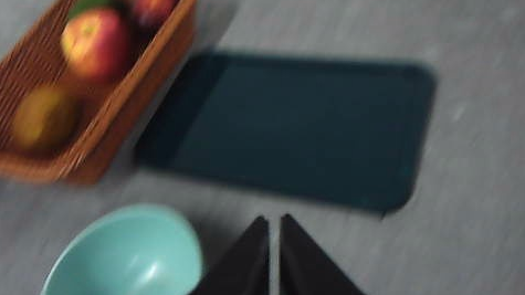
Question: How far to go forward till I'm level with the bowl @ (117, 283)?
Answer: About 214 mm along the axis.

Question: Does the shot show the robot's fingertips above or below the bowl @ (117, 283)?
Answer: In the shot, the robot's fingertips are above the bowl @ (117, 283).

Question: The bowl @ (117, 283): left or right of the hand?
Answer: Left, that's it.

